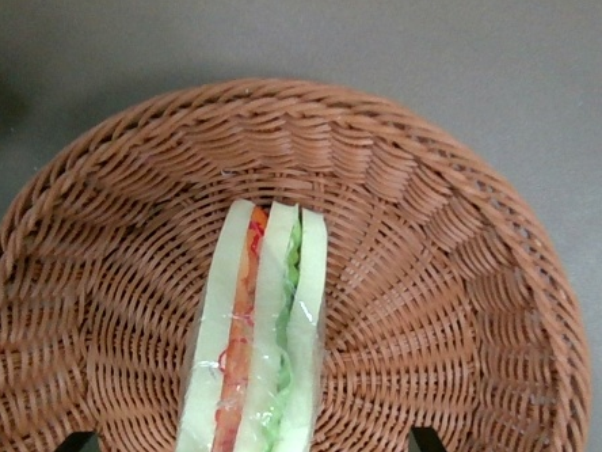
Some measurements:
is the camera less than 60 centimetres away from the point at (578, 151) Yes.
What depth would a depth sensor at the camera report for the point at (101, 232)? I need it in centimetres. 27.0 centimetres.
Which one is closer to the lens, the point at (418, 439) or the point at (425, 321), in this image? The point at (418, 439).
The point at (425, 321) and the point at (57, 76): distance? I need it in centimetres. 23.1 centimetres.
I wonder if the point at (57, 76) is further away from the camera than the point at (63, 205). Yes.
What distance separates the point at (30, 270) from the point at (101, 232)? I need it in centimetres. 3.7 centimetres.
